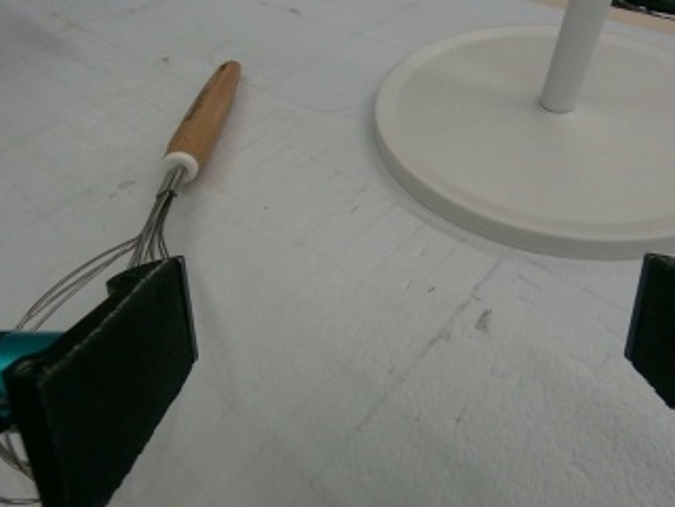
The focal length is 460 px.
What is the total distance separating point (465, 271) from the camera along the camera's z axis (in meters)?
0.185

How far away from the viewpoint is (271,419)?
6.01 inches

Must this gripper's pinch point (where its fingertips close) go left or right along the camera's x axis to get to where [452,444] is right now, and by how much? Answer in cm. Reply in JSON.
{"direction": "right", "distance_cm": 2.2}

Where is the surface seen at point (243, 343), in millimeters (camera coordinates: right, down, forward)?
(-35, 34, 174)

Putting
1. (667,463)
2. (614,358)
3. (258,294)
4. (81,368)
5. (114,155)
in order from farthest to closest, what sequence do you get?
1. (114,155)
2. (258,294)
3. (614,358)
4. (667,463)
5. (81,368)

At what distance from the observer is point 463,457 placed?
138mm

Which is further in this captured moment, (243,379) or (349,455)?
(243,379)

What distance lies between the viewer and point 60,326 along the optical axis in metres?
0.189

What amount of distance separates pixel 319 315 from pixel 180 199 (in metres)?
0.106

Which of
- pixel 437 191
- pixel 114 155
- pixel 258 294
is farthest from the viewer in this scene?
pixel 114 155

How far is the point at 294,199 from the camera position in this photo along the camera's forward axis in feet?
0.744

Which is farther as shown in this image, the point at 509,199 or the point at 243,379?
the point at 509,199

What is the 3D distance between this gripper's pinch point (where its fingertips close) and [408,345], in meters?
0.060

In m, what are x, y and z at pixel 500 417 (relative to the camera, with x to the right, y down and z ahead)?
(0.053, 0.053, 0.144)

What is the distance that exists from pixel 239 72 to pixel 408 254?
0.612 ft

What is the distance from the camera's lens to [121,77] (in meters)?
0.336

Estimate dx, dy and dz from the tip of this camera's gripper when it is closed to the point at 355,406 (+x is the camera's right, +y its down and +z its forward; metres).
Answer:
(-0.008, 0.042, 0.040)

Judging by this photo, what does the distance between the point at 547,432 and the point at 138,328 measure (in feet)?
0.412

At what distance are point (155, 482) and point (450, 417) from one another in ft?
0.311

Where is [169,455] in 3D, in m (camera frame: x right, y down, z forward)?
(-0.054, 0.065, 0.149)

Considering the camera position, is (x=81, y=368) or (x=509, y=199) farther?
(x=509, y=199)

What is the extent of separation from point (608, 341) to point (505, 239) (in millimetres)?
58

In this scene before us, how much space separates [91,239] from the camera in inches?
8.78

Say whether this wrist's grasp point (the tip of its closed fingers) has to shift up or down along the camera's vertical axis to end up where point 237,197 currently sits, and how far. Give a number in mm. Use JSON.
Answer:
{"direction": "up", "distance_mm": 37}

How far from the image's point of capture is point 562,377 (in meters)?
0.150

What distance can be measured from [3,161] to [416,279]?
0.255m

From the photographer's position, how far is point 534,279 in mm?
178
